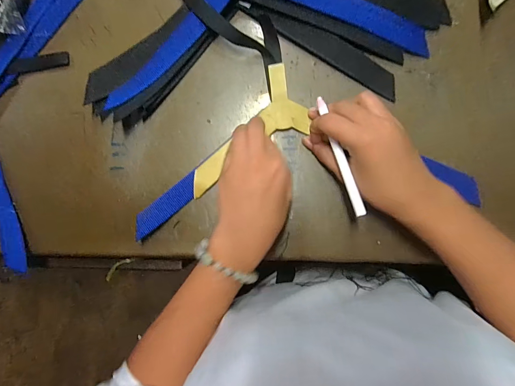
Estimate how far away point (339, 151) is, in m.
0.290
